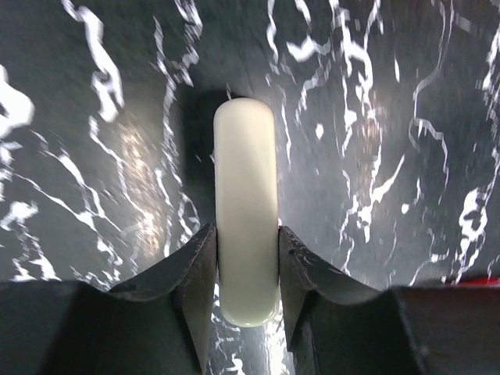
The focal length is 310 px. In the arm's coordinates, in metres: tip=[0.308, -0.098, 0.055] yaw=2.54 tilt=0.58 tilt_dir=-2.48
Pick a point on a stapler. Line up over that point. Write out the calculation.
Stapler: pixel (244, 172)
Going straight down, the gripper lands at: (247, 229)
Gap right in the image ≈ -0.003 m
Gap up in the image ≈ 0.031 m
Image right, in the arm's axes = (cos(yaw), sin(yaw)) = (cos(2.54), sin(2.54)) = (-0.824, 0.566)
Image up, in the arm's axes = (-sin(yaw), cos(yaw)) = (-0.566, -0.824)
Move = gap right × image right + gap up × image up = -0.003 × (-0.824, 0.566) + 0.031 × (-0.566, -0.824) = (-0.015, -0.027) m
Goal = tip + move = (0.308, -0.098) + (-0.015, -0.027) = (0.293, -0.125) m
Distance to move = √((-0.015)² + (-0.027)²) = 0.031 m
Lined up before the move (within 0.02 m)? 0.031 ≥ 0.02, so no
